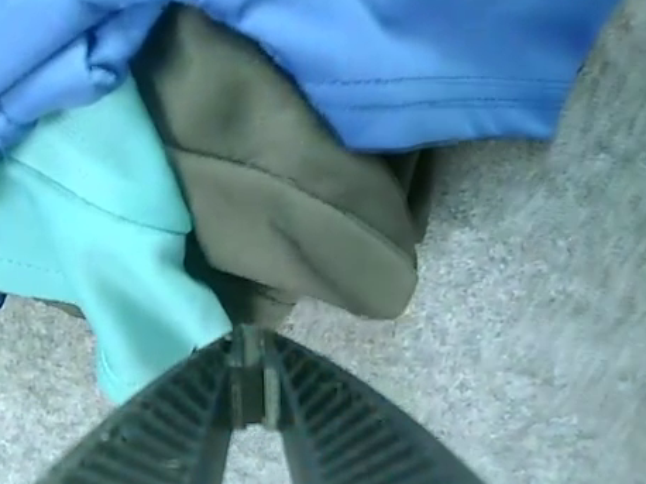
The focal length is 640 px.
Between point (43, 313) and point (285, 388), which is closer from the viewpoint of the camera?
point (285, 388)

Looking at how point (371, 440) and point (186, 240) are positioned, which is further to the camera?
point (186, 240)

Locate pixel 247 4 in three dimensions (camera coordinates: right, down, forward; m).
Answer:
(-0.015, -0.047, 0.126)

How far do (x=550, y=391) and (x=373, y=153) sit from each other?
0.12 meters

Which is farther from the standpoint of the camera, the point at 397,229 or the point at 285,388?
the point at 397,229

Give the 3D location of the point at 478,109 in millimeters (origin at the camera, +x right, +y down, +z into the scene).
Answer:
(43, -37, 178)

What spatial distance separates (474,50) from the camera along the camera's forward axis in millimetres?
170

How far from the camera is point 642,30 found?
195 mm

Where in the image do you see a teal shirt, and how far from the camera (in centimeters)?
[90, 223], 14.3 centimeters

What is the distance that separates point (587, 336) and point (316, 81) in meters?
0.14

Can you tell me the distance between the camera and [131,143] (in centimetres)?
13.4

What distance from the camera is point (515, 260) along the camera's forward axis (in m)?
0.21

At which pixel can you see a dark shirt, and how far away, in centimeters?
(272,195), 15.3 centimeters

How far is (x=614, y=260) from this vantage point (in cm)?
21.2

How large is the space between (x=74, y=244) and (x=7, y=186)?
2.3 centimetres

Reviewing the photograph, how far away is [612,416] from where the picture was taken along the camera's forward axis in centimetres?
22.5

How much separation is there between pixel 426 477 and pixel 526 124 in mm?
129

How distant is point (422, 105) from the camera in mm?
159

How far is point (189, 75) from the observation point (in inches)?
5.29
